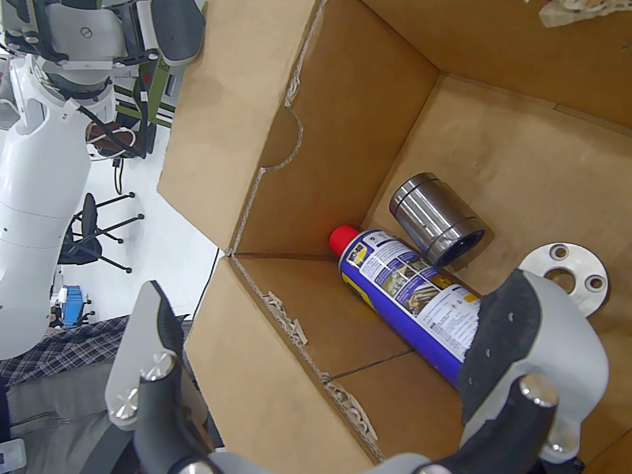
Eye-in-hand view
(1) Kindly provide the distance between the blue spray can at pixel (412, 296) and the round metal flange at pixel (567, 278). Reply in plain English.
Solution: 113 mm or so.
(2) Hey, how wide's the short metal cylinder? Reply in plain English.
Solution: Best guess: 52 mm.
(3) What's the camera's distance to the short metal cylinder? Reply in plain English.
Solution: About 256 mm from the camera.
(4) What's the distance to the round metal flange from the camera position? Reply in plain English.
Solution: I'd estimate 221 mm.
